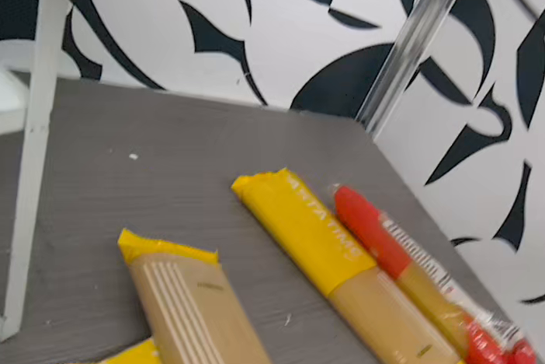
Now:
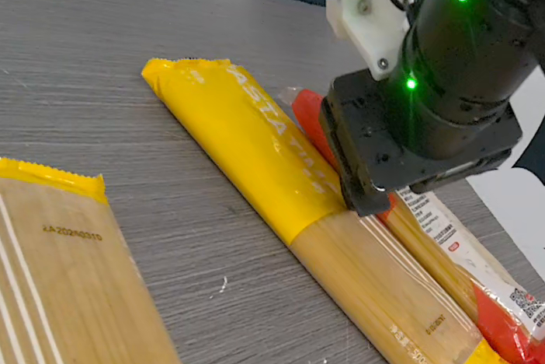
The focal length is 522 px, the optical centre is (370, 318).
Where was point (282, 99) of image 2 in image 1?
[324, 195]
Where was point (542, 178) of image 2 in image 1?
[514, 246]
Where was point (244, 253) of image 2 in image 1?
[299, 300]
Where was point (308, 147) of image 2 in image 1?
[341, 228]
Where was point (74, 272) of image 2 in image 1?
[215, 307]
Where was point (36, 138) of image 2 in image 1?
[175, 228]
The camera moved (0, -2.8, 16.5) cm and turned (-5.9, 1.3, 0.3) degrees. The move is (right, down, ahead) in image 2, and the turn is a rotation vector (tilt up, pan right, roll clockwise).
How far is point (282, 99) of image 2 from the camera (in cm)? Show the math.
Match in image 1: (324, 195)
Lens distortion: small, but non-square pixels can throw off triangulation
Depth by eye ≈ 44.9 cm
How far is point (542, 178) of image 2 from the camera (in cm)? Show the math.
Match in image 1: (514, 246)
Lens distortion: small, but non-square pixels can throw off triangulation
Depth by eye ≈ 57.1 cm
